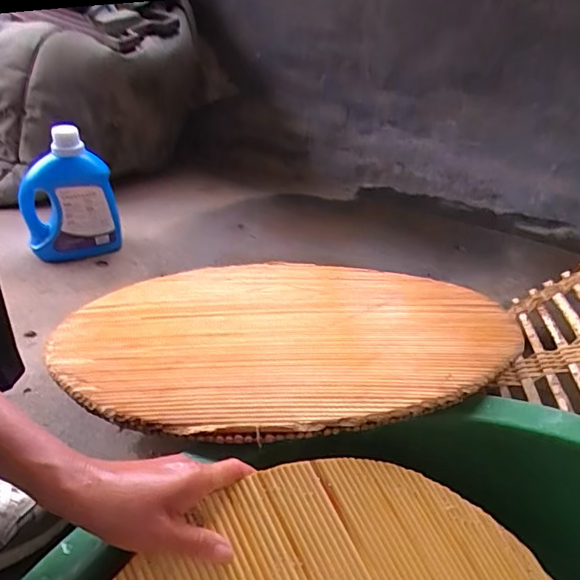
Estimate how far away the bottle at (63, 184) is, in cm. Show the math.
Endpoints: (65, 123), (65, 262)
True span ≈ 28.7 cm
Span in the image = 262 - 123 = 139 px
Focal length ≈ 480 px
Depth = focal length · true span / span in the image = 480 · 28.7 / 139 = 99.1 cm
